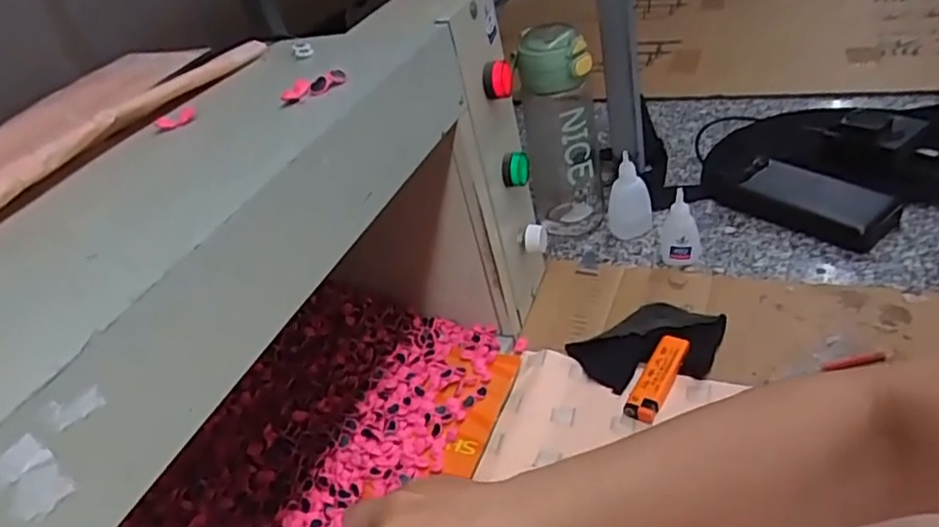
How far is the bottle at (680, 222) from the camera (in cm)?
62.1
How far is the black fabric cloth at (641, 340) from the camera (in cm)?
53.8
